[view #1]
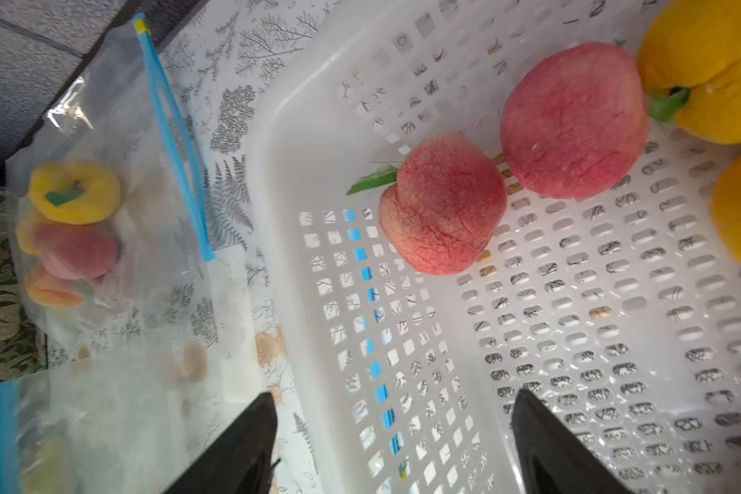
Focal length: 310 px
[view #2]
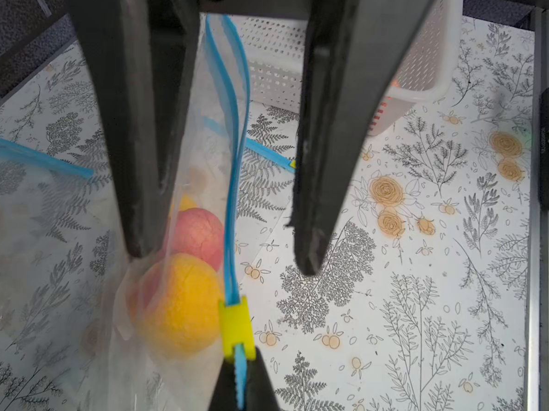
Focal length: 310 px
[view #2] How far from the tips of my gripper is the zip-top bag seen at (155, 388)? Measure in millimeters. 234 mm.
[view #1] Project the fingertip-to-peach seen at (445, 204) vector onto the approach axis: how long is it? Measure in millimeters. 70 mm.
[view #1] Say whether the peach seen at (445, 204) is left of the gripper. Nope.
